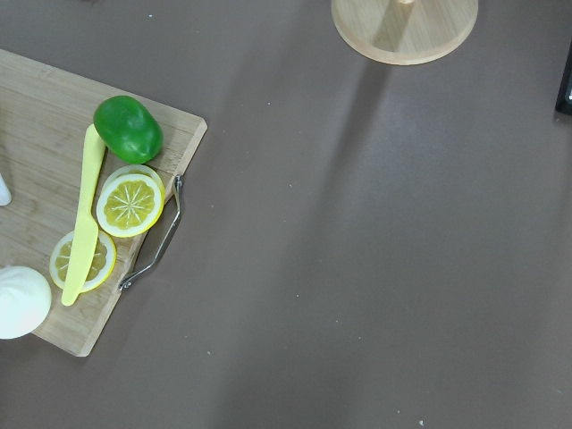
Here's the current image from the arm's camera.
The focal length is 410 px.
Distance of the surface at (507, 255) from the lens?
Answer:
about 357 millimetres
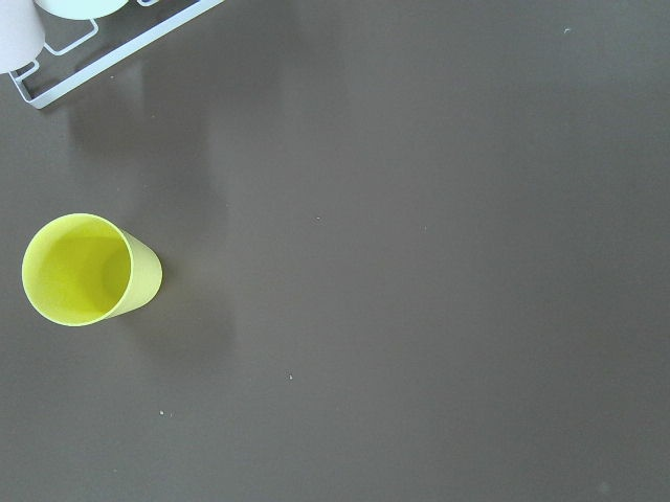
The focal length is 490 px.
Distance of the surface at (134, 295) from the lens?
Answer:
about 341 millimetres
